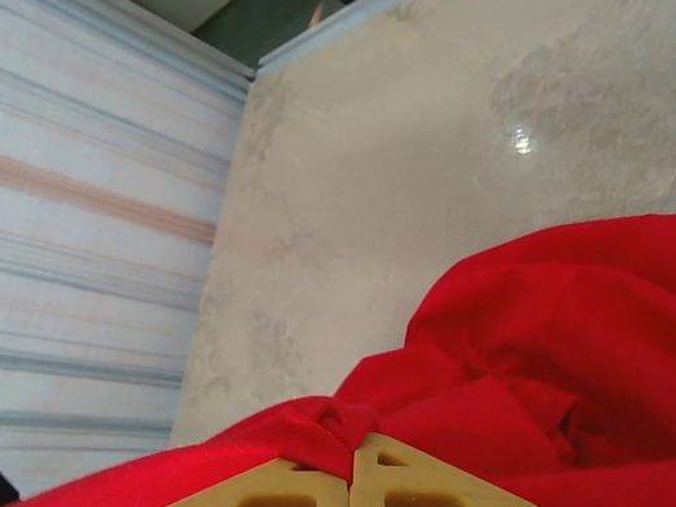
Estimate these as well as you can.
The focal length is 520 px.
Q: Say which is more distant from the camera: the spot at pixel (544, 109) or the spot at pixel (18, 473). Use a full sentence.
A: Between the spot at pixel (544, 109) and the spot at pixel (18, 473), the object deeper in the scene is the spot at pixel (18, 473).
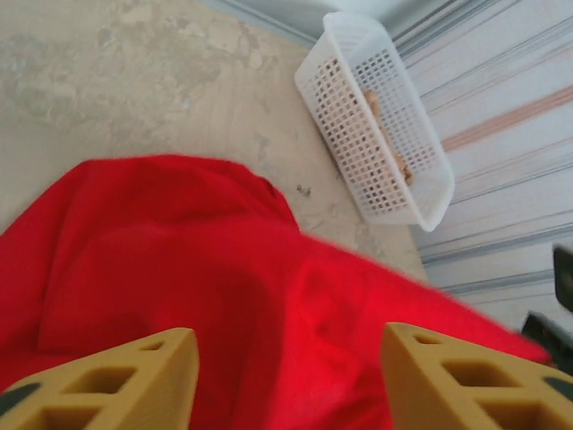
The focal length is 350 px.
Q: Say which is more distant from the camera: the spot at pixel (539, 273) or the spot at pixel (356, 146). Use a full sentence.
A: Between the spot at pixel (539, 273) and the spot at pixel (356, 146), the object deeper in the scene is the spot at pixel (539, 273).
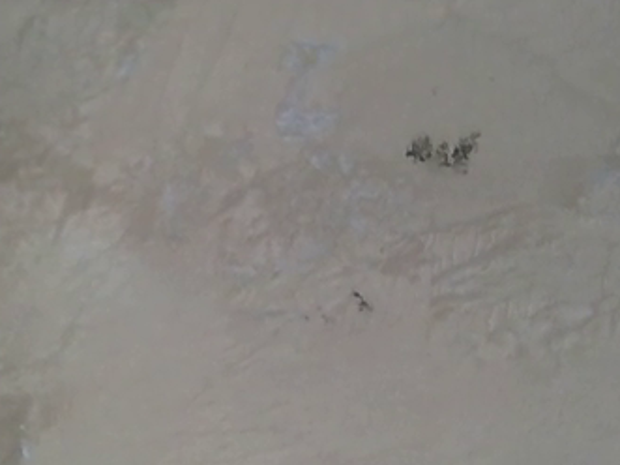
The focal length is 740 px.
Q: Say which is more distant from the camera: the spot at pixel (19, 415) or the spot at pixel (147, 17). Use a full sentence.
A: Between the spot at pixel (19, 415) and the spot at pixel (147, 17), the object deeper in the scene is the spot at pixel (147, 17).
